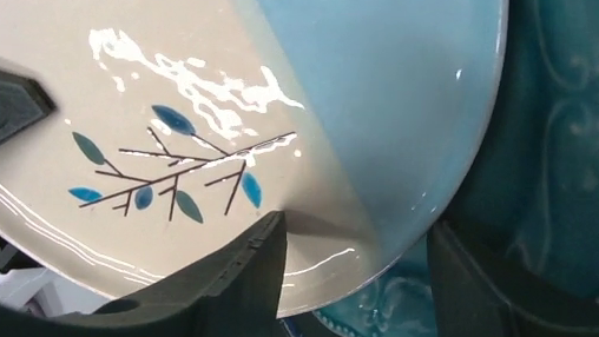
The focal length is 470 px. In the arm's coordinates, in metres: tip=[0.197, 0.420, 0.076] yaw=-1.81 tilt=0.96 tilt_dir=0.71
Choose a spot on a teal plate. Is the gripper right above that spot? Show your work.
Teal plate: at (565, 189)
Going straight down, the gripper lands at: (355, 221)
Gap right in the picture ≈ 0.057 m
Gap up in the picture ≈ 0.025 m
Picture right, in the arm's axes = (cos(yaw), sin(yaw)) = (cos(-1.81), sin(-1.81)) = (-0.237, -0.972)
Picture up, in the arm's axes = (-sin(yaw), cos(yaw)) = (0.972, -0.237)
Move = gap right * picture right + gap up * picture up = 0.057 * (-0.237, -0.972) + 0.025 * (0.972, -0.237) = (0.011, -0.061) m
Target = tip + move = (0.197, 0.420) + (0.011, -0.061) = (0.208, 0.359) m
Distance to move = sqrt(0.011^2 + (-0.061)^2) = 0.062 m
Lined up (within 0.02 m)? 0.062 >= 0.02, so no
